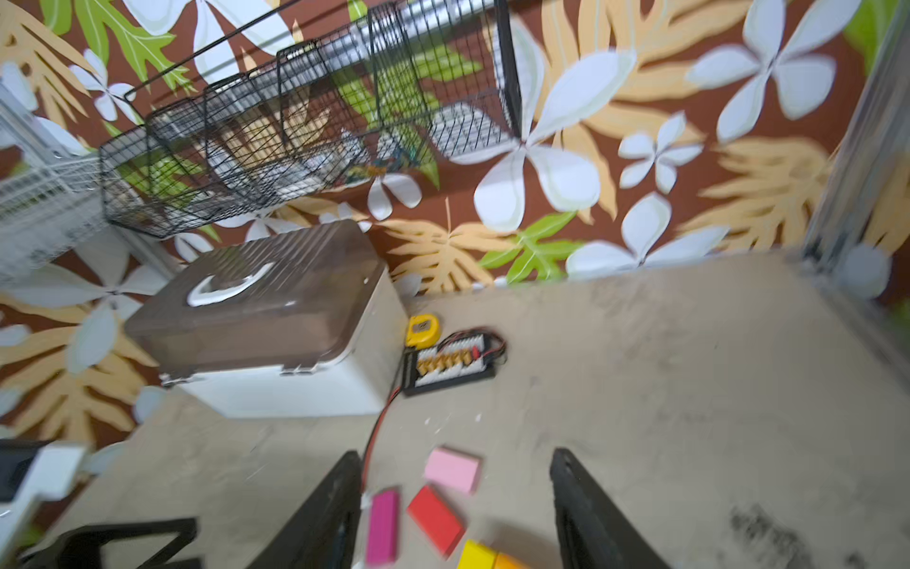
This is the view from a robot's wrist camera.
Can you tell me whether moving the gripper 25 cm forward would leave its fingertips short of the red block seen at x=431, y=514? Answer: no
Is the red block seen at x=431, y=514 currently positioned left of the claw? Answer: yes
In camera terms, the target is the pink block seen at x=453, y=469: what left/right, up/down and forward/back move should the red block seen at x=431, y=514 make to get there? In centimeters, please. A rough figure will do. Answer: 2 cm right, 3 cm up, 3 cm forward
